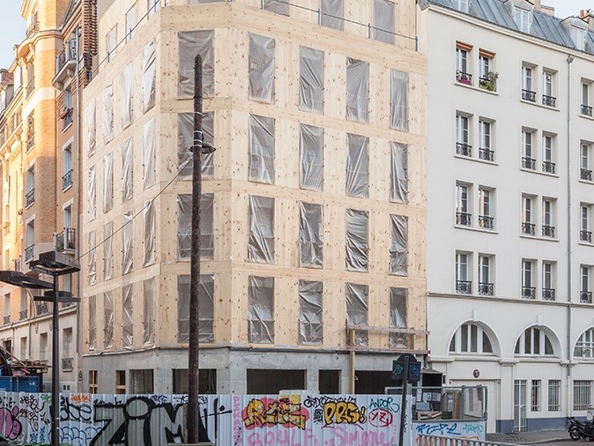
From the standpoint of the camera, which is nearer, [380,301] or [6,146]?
[380,301]

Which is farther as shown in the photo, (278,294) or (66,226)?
(66,226)

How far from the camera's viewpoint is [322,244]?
3845cm

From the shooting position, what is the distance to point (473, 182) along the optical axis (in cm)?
4361

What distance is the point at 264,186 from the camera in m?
37.0

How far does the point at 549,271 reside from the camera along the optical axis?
154ft

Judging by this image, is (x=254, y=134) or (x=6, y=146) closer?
(x=254, y=134)

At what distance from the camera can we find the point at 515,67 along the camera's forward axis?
45749mm

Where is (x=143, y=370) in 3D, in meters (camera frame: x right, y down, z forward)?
(-5.51, 5.28, 39.06)

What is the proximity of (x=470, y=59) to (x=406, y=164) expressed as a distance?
234 inches

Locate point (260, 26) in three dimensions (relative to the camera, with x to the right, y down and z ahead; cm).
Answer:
(-125, -670, 3703)

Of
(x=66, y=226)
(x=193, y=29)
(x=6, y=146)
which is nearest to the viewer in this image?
(x=193, y=29)

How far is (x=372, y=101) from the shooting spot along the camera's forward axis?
4022 centimetres

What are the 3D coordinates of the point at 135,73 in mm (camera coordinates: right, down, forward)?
(-5965, -5512, 39855)

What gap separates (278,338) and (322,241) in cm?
388

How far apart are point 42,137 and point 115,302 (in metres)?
14.6

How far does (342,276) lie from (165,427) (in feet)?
37.7

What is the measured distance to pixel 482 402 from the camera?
3691 centimetres

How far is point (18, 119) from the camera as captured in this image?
60.3 metres

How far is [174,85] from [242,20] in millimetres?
3192

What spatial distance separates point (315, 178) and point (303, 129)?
1.79m

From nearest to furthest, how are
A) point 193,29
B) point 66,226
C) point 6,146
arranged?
point 193,29
point 66,226
point 6,146

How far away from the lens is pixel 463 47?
43838 mm
